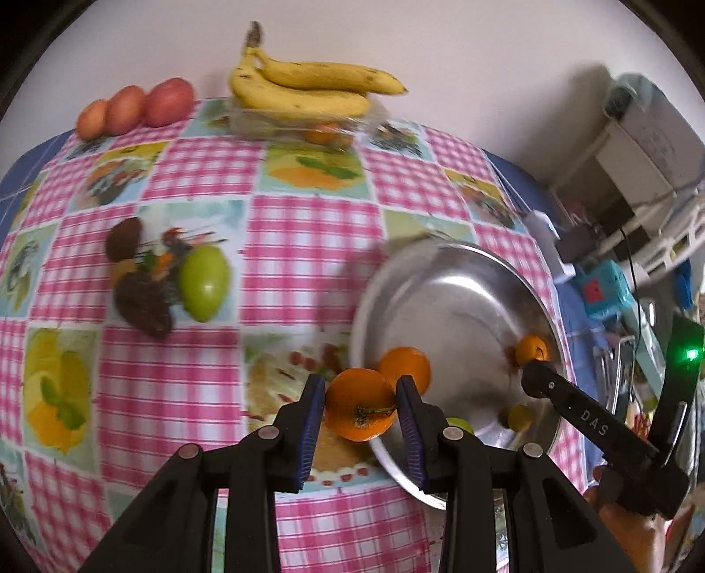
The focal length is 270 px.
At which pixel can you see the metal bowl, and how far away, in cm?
[445,281], 24.8 cm

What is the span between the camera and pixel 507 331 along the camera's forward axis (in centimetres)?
25.5

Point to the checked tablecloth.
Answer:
(304, 233)

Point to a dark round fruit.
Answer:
(124, 237)

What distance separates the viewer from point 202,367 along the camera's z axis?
16.4 cm

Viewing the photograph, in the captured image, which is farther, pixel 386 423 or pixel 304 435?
pixel 386 423

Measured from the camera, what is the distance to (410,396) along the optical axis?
3.82 inches

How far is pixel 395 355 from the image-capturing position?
0.180 meters

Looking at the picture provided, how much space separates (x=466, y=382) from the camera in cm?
22.0

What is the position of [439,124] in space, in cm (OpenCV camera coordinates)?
(15.0, -33.8, 39.1)

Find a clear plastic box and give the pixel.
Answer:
(304, 125)

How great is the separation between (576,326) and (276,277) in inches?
15.86

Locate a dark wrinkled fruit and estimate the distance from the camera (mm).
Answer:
[143,303], 142 mm

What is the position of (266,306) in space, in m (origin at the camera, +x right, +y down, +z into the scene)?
(-0.067, -0.003, 0.195)

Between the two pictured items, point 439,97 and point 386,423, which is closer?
point 386,423

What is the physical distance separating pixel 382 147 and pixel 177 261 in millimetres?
294

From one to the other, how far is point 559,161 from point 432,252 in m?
0.572

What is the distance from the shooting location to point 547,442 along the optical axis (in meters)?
0.187

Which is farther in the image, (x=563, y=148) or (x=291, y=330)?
(x=563, y=148)

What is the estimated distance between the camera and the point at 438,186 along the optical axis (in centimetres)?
30.8

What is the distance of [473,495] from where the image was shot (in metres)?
0.049

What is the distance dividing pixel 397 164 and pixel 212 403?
0.329m
